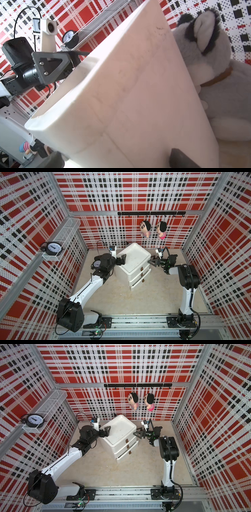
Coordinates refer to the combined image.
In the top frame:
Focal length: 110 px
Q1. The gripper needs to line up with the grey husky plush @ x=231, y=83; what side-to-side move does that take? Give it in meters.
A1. 0.20m right to line up with the grey husky plush @ x=231, y=83.

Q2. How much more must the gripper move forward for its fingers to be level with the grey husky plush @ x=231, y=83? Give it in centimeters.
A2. 12cm in the pointing direction.

